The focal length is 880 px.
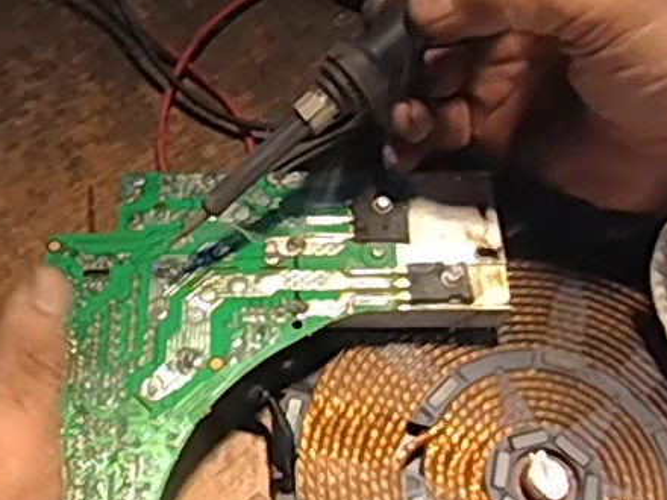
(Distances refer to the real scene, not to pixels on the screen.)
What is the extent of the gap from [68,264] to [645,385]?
0.213 metres

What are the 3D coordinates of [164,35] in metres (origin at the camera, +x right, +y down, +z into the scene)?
(-0.075, -0.094, 0.388)

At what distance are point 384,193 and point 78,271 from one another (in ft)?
0.380

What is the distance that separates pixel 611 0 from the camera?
0.864 feet

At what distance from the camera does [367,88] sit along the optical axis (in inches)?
11.36

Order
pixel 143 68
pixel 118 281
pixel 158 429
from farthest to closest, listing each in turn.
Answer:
pixel 143 68 > pixel 118 281 > pixel 158 429

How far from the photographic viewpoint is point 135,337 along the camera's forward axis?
0.296 m

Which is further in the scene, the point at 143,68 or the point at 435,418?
the point at 143,68

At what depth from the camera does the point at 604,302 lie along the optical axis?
1.121 feet

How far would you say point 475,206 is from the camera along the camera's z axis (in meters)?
0.336

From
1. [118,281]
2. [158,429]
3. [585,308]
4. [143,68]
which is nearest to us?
[158,429]

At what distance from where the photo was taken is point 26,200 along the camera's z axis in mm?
350

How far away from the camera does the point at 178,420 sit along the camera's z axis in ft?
0.916

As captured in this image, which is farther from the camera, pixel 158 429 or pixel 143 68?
pixel 143 68

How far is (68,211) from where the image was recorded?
35.1 cm

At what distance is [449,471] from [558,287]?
8.5 centimetres

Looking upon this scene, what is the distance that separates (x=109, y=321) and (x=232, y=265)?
4.9 cm

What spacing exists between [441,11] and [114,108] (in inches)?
6.25

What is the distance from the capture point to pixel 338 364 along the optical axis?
321 mm

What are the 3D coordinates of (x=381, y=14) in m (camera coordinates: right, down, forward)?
(0.015, -0.077, 0.301)

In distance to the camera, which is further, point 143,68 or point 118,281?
point 143,68

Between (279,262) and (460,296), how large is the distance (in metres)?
0.064

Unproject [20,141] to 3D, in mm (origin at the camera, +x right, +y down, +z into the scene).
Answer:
(-132, -46, 362)
